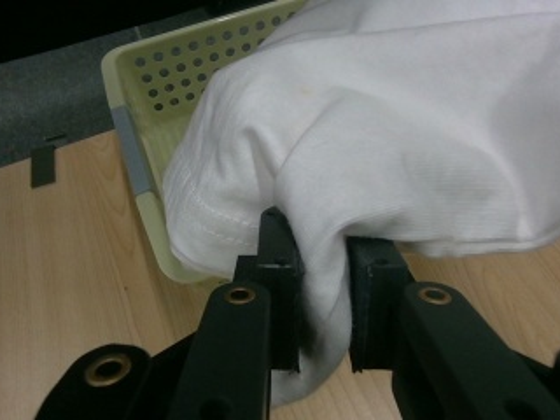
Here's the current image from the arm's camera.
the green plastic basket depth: 32.6cm
